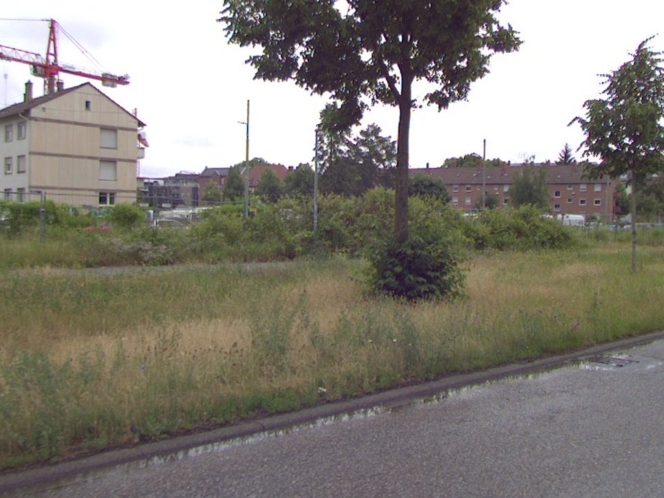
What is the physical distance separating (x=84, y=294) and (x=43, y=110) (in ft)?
166

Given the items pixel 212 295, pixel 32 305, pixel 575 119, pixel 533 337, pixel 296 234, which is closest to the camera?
pixel 533 337

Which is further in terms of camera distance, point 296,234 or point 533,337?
point 296,234

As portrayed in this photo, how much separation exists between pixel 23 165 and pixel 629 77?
50.4 meters

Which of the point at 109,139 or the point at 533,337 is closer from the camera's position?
the point at 533,337

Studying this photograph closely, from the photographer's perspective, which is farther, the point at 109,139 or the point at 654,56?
the point at 109,139

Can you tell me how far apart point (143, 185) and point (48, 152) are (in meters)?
9.51

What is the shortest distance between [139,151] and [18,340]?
56782mm

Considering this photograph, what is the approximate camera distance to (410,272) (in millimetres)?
12629

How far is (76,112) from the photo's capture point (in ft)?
191

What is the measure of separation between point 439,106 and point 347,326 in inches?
284

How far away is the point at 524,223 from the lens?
33.7 meters

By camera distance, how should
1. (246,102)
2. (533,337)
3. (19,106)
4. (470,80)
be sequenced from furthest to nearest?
1. (19,106)
2. (246,102)
3. (470,80)
4. (533,337)

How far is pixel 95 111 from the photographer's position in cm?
5944

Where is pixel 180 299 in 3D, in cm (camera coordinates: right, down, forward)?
(-258, 83, 1160)

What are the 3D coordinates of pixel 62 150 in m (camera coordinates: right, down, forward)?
(-23.11, -8.12, 57.49)

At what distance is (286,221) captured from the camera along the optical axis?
971 inches

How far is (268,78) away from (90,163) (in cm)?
5110

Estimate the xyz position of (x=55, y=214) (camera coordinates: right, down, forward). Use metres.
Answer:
(-15.43, -1.82, 37.45)

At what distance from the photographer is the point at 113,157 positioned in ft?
200

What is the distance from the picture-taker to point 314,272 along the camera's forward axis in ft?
49.8

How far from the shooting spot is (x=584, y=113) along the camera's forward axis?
2036 cm

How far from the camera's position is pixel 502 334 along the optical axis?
26.8 feet
